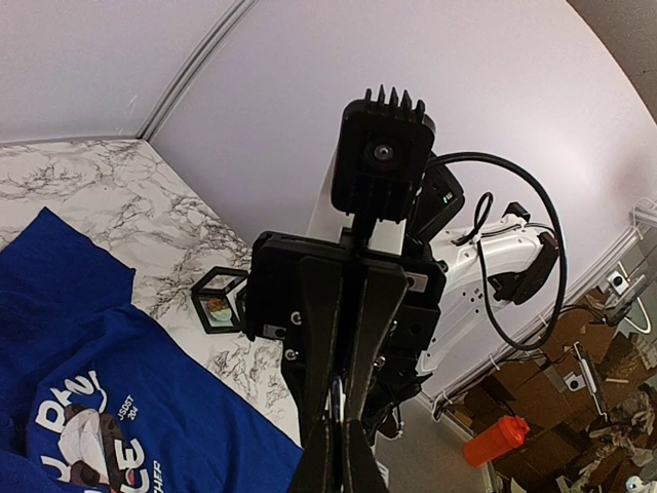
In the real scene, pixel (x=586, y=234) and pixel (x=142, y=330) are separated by 89.3cm, point to point.
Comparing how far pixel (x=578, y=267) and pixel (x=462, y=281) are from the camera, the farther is pixel (x=578, y=267).
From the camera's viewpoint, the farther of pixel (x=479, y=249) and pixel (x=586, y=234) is pixel (x=586, y=234).
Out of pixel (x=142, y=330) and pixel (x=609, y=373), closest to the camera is pixel (x=142, y=330).
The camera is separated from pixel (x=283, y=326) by 17.6cm.
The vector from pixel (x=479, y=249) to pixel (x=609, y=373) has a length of 273.4cm.
